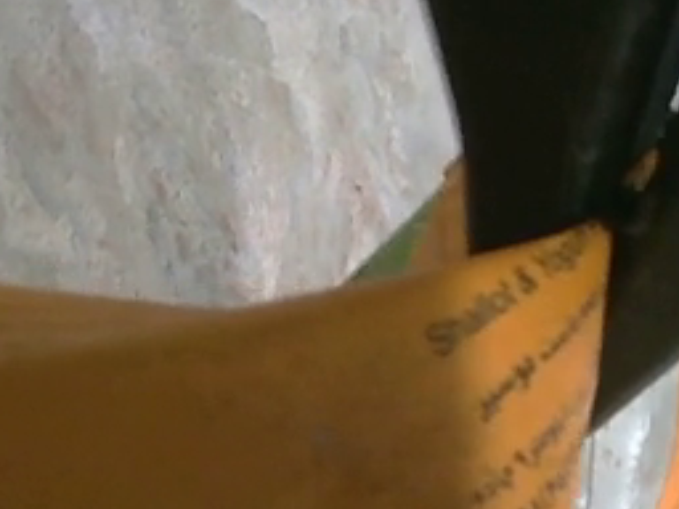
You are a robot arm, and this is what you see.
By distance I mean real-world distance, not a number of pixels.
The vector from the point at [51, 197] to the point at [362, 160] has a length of 17.5 cm.
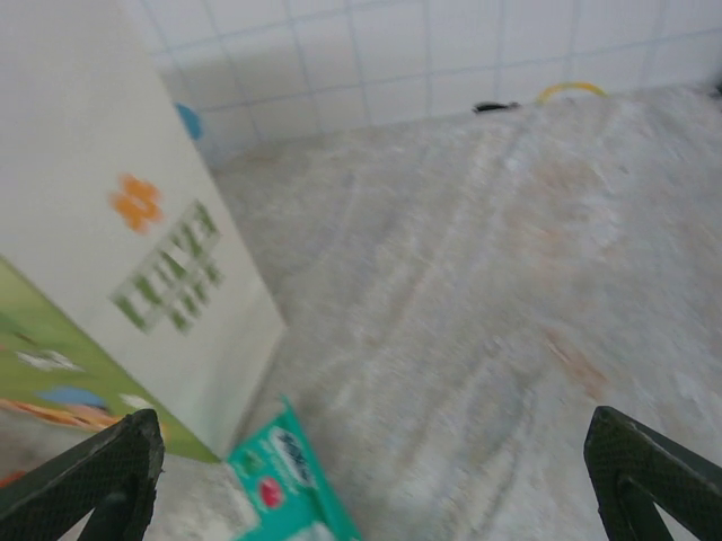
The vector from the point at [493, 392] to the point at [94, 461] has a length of 24.8 cm.
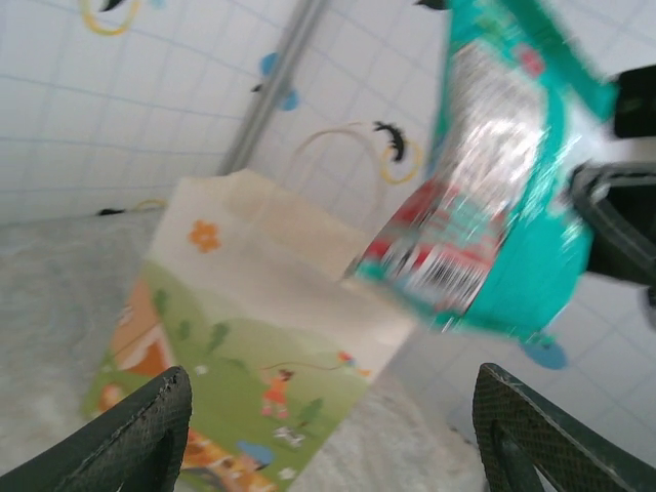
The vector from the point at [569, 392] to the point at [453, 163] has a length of 65.9 cm.
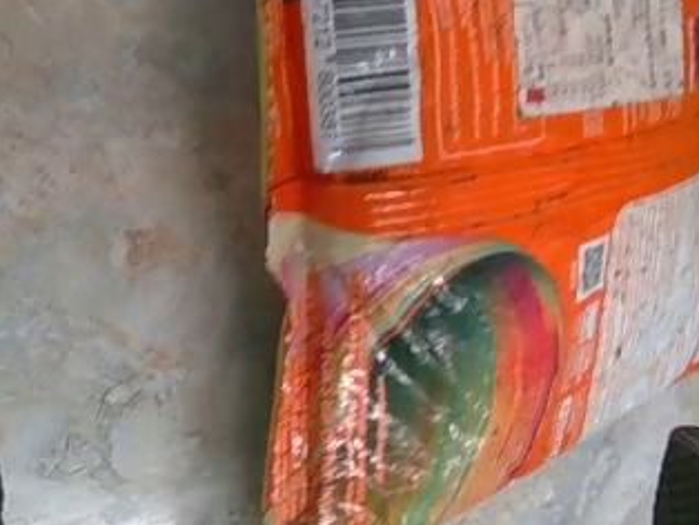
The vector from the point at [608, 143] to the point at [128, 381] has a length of 10.0 cm.
